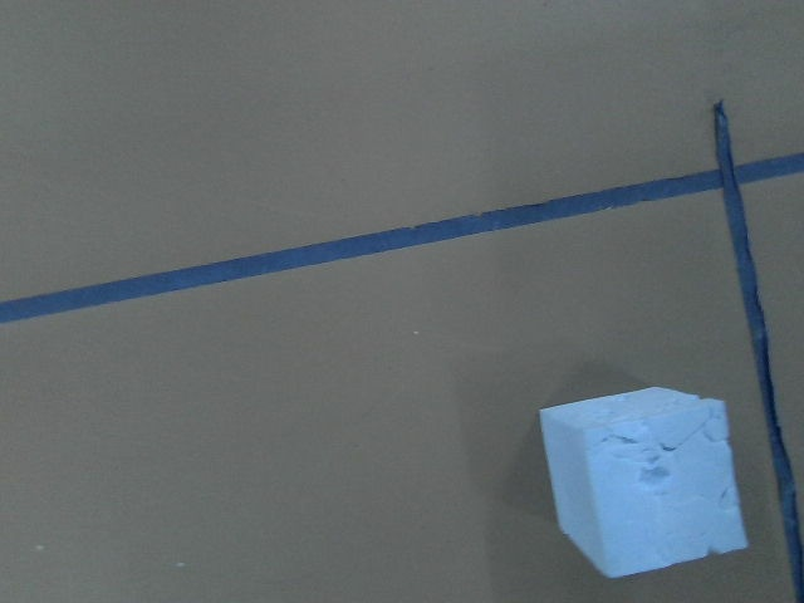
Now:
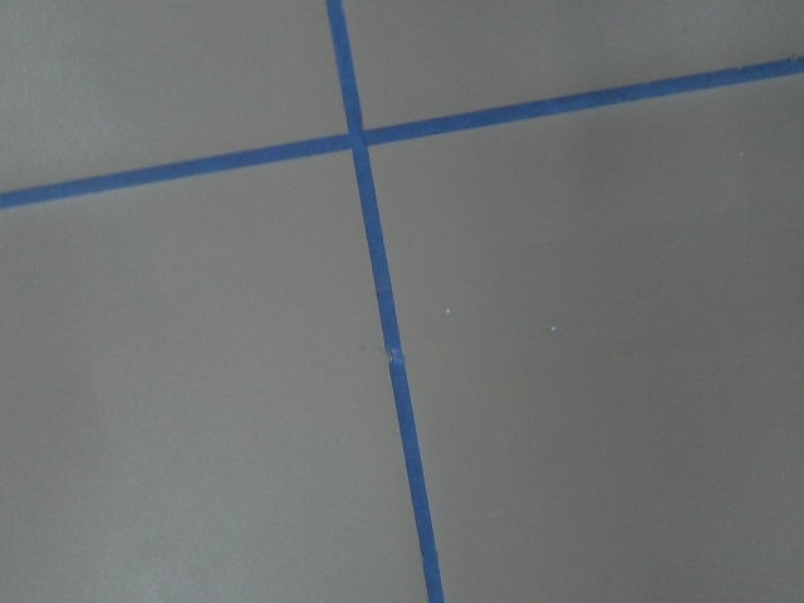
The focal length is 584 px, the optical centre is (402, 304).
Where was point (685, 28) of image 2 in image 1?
[346, 181]
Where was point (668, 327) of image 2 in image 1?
[344, 548]
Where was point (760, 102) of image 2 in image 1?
[441, 267]
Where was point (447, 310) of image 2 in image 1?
[57, 542]
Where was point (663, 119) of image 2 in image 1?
[324, 292]
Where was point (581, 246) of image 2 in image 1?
[227, 452]
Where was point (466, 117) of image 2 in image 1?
[74, 295]
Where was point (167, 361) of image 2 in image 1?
out of view
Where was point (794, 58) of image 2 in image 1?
[479, 214]
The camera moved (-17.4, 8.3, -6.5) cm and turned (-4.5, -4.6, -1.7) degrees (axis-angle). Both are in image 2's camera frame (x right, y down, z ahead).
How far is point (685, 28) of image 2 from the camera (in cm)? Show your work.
In image 1: (346, 181)
Lens distortion: small
Corrected for the turn = (346, 181) rotated by (4.5, 4.6, 1.7) degrees = (397, 132)
Parallax in x = 397 - 685 = -288 px
Pixels from centre = 397 - 402 = -5 px
Depth = (focal length * move right - pixels from centre * move ahead) / parallax = (584 * (-17.4) - (-5) * (-6.5)) / (-288) = (-10161.6 - 32.5) / (-288) = -10194.1 / (-288) = 35.4 cm
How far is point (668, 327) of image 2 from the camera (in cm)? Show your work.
In image 1: (344, 548)
Lens distortion: small
Corrected for the turn = (344, 548) rotated by (4.5, 4.6, 1.7) degrees = (386, 494)
Parallax in x = 386 - 668 = -282 px
Pixels from centre = 386 - 402 = -16 px
Depth = (focal length * move right - pixels from centre * move ahead) / parallax = (584 * (-17.4) - (-16) * (-6.5)) / (-282) = (-10161.6 - 104) / (-282) = -10265.6 / (-282) = 36.4 cm
